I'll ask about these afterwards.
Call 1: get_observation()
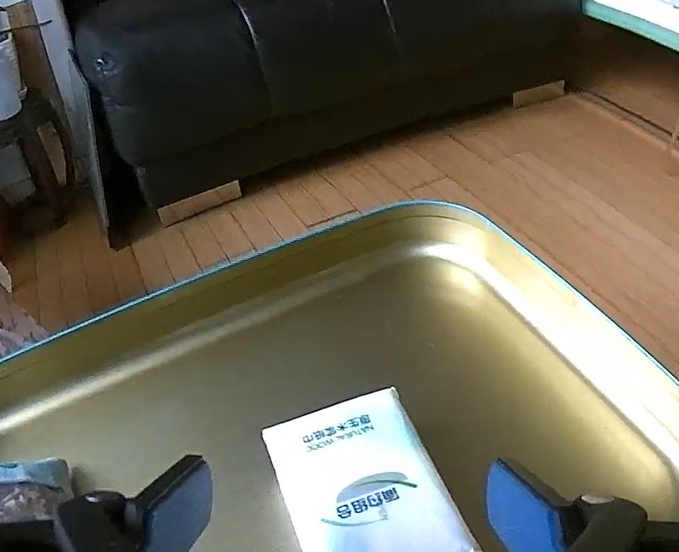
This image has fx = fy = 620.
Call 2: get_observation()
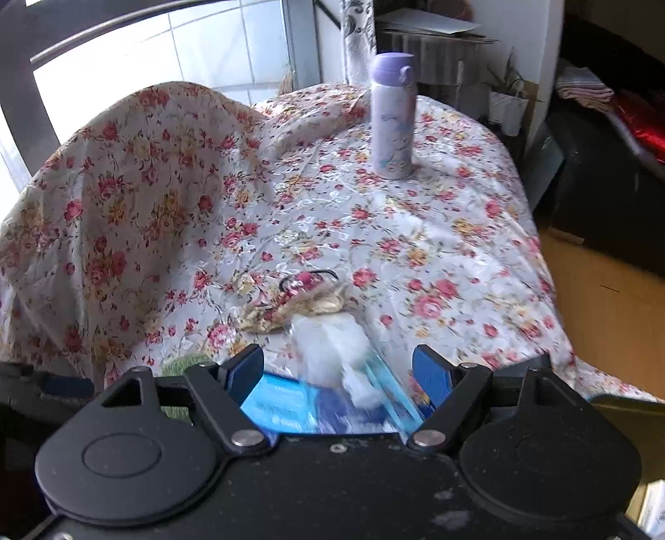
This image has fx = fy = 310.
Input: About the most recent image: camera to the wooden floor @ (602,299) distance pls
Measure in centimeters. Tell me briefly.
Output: About 69.8 centimeters from the camera.
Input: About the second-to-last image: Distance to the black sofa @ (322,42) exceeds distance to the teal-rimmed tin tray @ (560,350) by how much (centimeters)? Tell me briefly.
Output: About 70.8 centimeters.
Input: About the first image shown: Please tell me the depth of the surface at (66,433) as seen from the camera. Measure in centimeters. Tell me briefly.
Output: About 25.1 centimeters.
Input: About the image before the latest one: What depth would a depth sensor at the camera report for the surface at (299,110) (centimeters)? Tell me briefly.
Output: It's 103.6 centimeters away.
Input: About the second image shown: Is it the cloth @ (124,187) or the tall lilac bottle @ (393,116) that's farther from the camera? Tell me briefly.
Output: The tall lilac bottle is further away.
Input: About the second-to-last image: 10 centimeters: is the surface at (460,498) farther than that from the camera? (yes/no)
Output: yes
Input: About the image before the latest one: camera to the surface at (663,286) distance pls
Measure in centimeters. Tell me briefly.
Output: Its depth is about 80.0 centimeters.
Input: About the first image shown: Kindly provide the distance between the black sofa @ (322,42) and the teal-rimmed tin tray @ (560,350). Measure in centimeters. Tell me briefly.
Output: I'd say 82.8 centimeters.
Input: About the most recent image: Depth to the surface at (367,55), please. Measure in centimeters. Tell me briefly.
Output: Roughly 68.7 centimeters from the viewpoint.
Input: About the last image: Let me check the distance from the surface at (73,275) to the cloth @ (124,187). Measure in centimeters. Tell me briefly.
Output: Just about 11.6 centimeters.
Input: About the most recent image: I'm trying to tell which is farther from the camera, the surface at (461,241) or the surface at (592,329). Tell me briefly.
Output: The surface at (592,329) is deeper.
